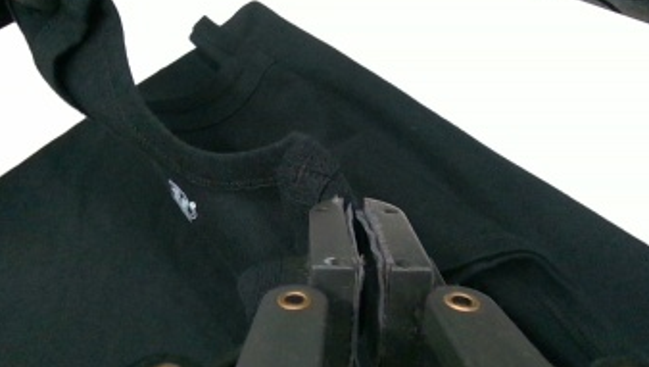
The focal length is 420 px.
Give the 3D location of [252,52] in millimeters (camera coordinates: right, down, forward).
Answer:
(-59, -106, 343)

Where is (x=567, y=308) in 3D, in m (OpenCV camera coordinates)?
(0.112, 0.058, 0.192)

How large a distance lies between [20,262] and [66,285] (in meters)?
0.043

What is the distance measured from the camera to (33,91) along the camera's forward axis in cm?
36.0

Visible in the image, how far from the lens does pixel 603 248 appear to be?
20.8 centimetres

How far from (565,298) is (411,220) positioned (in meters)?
0.082

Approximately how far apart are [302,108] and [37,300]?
8.13 inches

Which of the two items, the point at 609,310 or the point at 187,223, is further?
the point at 187,223

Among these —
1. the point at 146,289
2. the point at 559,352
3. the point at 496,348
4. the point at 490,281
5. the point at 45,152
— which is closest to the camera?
the point at 496,348

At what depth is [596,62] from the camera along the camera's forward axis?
325 millimetres

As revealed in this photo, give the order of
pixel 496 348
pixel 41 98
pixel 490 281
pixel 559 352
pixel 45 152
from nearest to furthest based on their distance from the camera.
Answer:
pixel 496 348 < pixel 559 352 < pixel 490 281 < pixel 45 152 < pixel 41 98

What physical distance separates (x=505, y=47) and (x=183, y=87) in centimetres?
24.8

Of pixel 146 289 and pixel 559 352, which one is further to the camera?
pixel 146 289

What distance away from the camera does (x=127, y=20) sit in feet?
1.327

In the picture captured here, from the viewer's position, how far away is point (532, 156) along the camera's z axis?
0.256 meters

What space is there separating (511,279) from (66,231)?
0.266 metres

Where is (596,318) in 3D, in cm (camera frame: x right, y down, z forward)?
(12.2, 6.0, 18.8)

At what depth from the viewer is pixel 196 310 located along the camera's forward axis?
22.1cm

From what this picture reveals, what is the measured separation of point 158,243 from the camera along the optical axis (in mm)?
250

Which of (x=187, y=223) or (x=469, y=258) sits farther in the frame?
(x=187, y=223)

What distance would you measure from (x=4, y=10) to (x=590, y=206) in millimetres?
590

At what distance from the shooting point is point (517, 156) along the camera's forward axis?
258 mm

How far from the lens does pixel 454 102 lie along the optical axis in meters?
0.289
